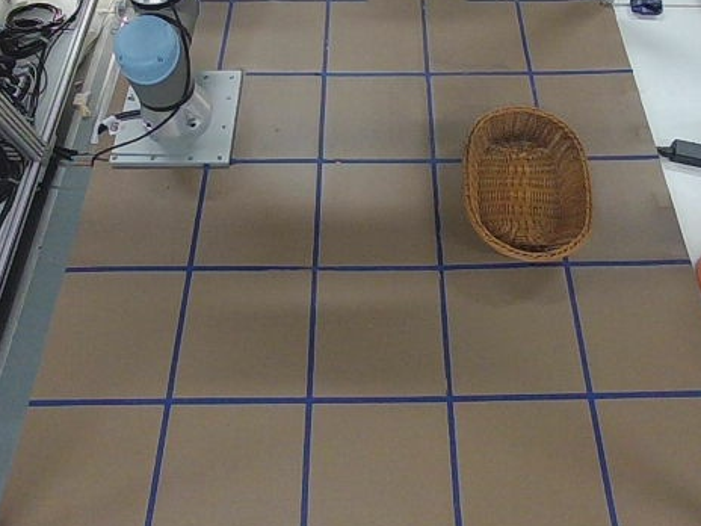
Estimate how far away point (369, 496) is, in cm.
87.4
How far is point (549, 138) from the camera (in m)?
1.159
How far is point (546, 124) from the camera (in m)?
1.154
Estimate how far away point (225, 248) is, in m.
1.086
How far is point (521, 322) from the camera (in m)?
1.009
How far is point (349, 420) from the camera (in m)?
0.930
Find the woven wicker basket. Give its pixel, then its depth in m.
(537, 157), 1.162 m
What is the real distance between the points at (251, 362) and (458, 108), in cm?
68.8
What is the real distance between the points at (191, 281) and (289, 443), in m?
0.348
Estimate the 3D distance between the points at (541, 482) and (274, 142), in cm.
81.2
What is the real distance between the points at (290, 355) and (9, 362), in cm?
131.0
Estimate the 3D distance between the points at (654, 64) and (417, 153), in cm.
69.5
